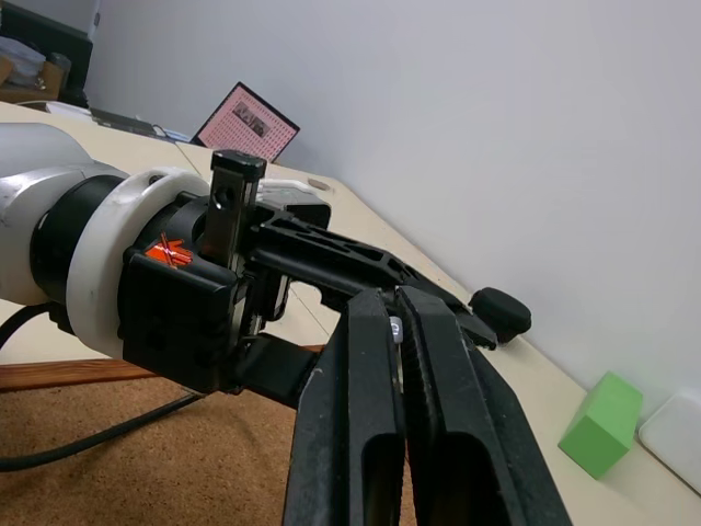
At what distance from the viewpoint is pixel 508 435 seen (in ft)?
0.20

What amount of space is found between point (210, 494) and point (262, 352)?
0.396 ft

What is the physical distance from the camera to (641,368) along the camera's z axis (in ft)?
2.00

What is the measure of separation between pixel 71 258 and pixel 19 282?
0.074ft

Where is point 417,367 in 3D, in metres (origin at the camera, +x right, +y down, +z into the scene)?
(0.012, 0.017, 0.072)

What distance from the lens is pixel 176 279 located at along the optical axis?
11.9 centimetres

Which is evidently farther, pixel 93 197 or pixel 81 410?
pixel 81 410

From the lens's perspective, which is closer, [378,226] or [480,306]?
[480,306]

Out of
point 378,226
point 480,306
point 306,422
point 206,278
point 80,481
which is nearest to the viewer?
point 306,422

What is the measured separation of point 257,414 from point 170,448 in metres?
0.06

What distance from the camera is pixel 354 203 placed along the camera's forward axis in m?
0.93

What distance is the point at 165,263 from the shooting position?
12.1cm

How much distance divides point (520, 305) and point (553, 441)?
21.7 cm

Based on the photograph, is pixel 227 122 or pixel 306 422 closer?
pixel 306 422

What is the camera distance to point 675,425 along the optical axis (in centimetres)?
54.9

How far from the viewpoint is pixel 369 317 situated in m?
0.08

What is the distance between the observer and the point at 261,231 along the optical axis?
14.2 centimetres

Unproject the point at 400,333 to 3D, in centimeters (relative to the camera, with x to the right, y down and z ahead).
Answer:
(1.1, 1.4, 8.6)

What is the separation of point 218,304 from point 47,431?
0.557 feet

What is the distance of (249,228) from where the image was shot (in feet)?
0.46

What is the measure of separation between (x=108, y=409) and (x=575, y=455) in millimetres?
443

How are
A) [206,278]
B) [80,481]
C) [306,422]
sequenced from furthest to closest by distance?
[80,481] > [206,278] > [306,422]

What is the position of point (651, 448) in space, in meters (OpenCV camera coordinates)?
(0.398, 0.238, 0.554)
